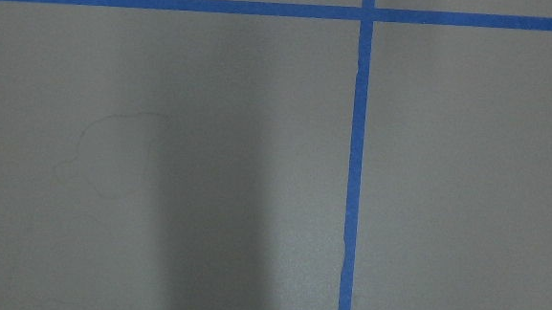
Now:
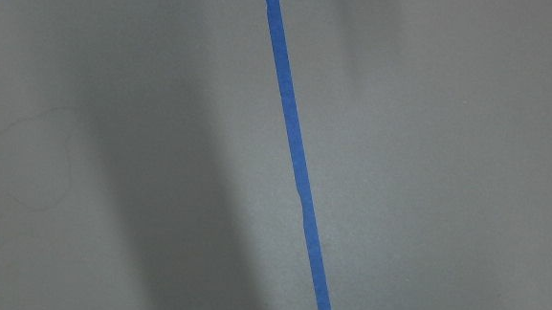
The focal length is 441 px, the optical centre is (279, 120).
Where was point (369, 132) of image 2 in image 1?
[421, 202]
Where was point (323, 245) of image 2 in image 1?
[355, 296]
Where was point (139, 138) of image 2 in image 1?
[215, 156]
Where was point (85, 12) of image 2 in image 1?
[201, 38]
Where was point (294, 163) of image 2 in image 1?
[346, 213]
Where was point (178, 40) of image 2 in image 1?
[273, 81]
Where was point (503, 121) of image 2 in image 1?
[545, 222]
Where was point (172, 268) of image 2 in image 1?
[211, 282]
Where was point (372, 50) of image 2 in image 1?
[440, 130]
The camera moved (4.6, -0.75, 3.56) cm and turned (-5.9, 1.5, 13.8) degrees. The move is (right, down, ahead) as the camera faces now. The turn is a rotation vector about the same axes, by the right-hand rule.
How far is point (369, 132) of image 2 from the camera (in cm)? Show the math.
In image 1: (421, 202)
Lens distortion: small
With the camera's turn undone = (421, 202) rotated by (5.9, -1.5, -13.8) degrees = (417, 122)
Parallax in x = 417 - 369 = 48 px
Pixels from centre = 417 - 279 = 138 px
Depth = (focal length × move right - pixels from centre × move ahead) / parallax = (441 × 4.6 - 138 × 3.56) / 48 = (2028.6 - 491.28) / 48 = 1537.32 / 48 = 32.0 cm
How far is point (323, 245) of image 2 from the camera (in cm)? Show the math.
In image 1: (355, 296)
Lens distortion: small
With the camera's turn undone = (355, 296) rotated by (5.9, -1.5, -13.8) degrees = (374, 224)
Parallax in x = 374 - 323 = 51 px
Pixels from centre = 374 - 279 = 95 px
Depth = (focal length × move right - pixels from centre × move ahead) / parallax = (441 × 4.6 - 95 × 3.56) / 51 = (2028.6 - 338.2) / 51 = 1690.4 / 51 = 33.1 cm
